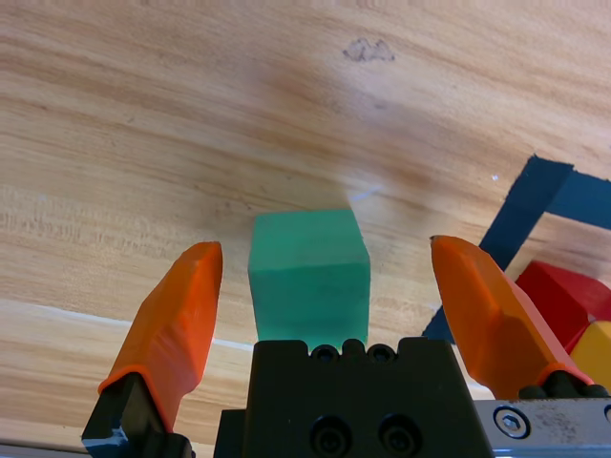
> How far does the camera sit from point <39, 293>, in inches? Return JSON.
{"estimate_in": 6.7}
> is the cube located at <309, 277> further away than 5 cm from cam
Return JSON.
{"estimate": true}
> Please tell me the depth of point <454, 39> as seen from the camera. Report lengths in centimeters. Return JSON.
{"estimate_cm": 12.7}
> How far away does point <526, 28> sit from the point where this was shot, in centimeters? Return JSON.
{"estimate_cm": 12.6}
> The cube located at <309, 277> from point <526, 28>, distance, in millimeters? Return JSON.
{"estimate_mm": 112}
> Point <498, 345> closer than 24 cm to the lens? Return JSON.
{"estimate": true}
